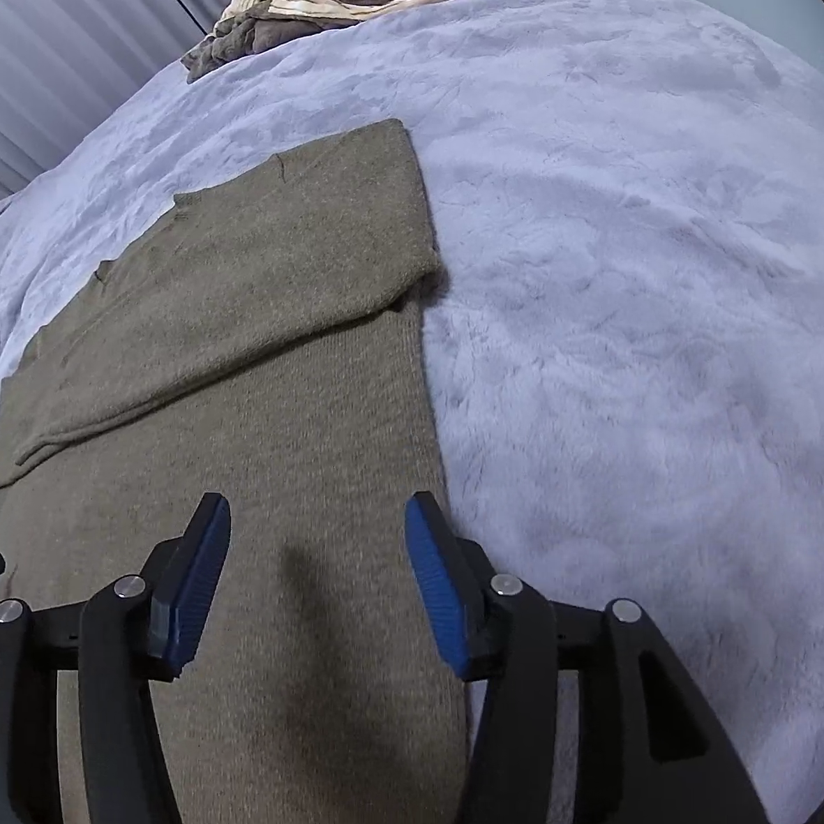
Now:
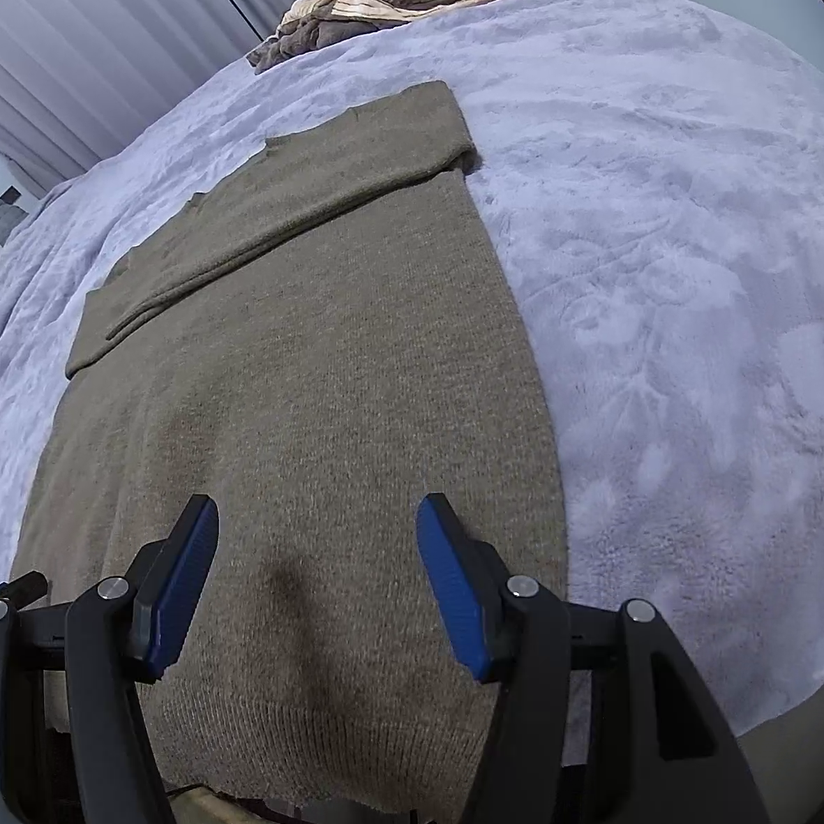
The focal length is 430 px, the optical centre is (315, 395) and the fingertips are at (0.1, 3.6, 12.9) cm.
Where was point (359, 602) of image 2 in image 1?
out of view
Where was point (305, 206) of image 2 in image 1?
[202, 345]
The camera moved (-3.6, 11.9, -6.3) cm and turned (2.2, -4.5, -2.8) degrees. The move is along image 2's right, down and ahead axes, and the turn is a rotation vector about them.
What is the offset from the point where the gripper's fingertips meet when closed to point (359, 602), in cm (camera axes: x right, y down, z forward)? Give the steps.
Same point in image 1: out of view, so can't triangulate
Depth by eye: about 12.4 cm
Right of the camera: about 1.4 cm
Down from the camera: about 6.5 cm
From the fingertips = (right, down, depth) - fingertips = (1.4, 6.5, 12.4) - (0.1, 3.6, 12.9) = (1.3, 2.9, -0.5) cm
Between the fingers? no
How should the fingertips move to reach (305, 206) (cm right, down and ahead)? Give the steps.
Same point in image 1: (202, 345)
Lens distortion: too large to triangulate
Depth by eye: about 29.6 cm
Right of the camera: about -0.7 cm
Down from the camera: about -14.0 cm
From the fingertips = (right, down, depth) - fingertips = (-0.7, -14.0, 29.6) - (0.1, 3.6, 12.9) = (-0.8, -17.6, 16.7) cm
Between the fingers? no
